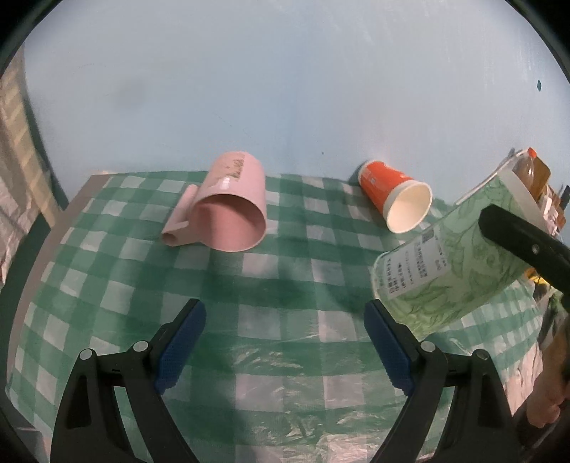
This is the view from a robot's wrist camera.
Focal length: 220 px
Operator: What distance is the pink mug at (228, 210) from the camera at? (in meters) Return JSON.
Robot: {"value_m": 0.242}
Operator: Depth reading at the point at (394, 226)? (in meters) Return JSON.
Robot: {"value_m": 0.286}
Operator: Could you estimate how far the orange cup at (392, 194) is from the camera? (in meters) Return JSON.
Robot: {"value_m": 0.252}
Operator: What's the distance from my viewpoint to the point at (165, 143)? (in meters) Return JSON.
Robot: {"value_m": 0.267}
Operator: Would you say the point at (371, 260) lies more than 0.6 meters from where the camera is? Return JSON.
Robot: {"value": false}
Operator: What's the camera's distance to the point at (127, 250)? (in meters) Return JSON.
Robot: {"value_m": 0.189}
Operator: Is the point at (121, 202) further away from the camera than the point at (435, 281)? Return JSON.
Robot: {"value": true}
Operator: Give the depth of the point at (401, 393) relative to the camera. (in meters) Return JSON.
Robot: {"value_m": 0.139}
